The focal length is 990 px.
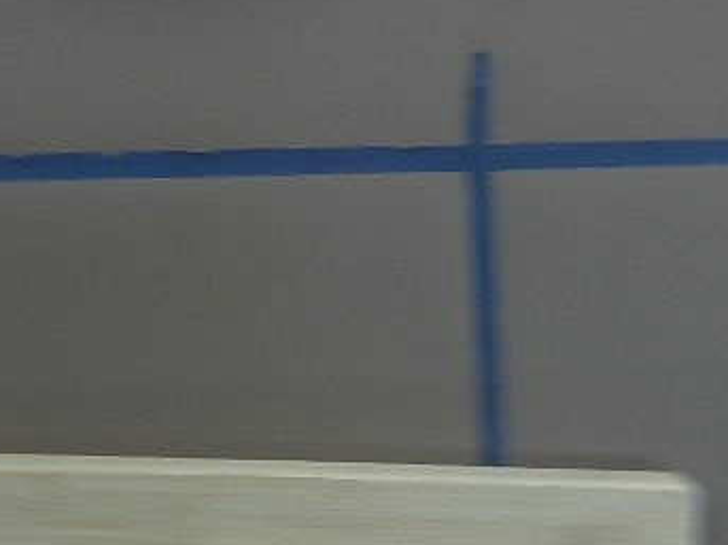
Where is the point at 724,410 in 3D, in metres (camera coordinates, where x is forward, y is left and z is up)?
(0.387, -0.139, -0.053)

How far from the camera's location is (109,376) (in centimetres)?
36.2

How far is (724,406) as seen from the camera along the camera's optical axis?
387 millimetres

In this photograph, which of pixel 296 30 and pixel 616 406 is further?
pixel 616 406

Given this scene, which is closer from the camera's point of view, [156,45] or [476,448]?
[156,45]

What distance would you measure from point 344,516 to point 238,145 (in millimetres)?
140

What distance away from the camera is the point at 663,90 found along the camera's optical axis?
373mm

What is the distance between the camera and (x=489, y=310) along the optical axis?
374 millimetres

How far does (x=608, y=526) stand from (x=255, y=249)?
16.6 centimetres

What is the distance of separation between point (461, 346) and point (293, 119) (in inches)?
4.16

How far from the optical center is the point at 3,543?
347mm

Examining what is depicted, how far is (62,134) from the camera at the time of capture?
35.2cm

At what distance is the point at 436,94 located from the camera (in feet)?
1.20

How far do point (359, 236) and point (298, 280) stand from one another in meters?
0.03

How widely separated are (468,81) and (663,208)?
8.9 cm

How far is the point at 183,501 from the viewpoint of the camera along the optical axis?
354 mm

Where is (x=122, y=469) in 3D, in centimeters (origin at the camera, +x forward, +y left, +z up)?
(35.2, 8.6, -7.0)

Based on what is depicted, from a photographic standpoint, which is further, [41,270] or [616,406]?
[616,406]

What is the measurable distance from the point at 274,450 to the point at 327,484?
0.085ft

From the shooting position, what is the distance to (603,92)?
0.37m

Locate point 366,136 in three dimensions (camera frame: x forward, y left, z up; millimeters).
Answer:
(363, -1, 50)
